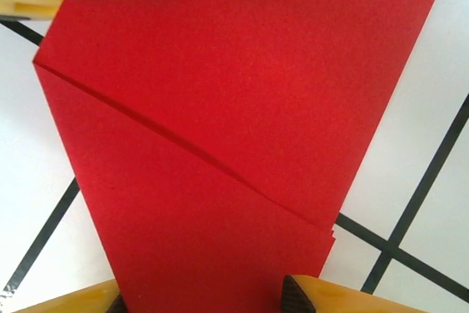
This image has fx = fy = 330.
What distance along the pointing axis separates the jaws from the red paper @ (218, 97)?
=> about 36mm
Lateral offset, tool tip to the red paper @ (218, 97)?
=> right: 3mm
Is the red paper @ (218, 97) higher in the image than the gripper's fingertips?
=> yes
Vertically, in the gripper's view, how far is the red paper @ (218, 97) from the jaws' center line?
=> up: 47mm
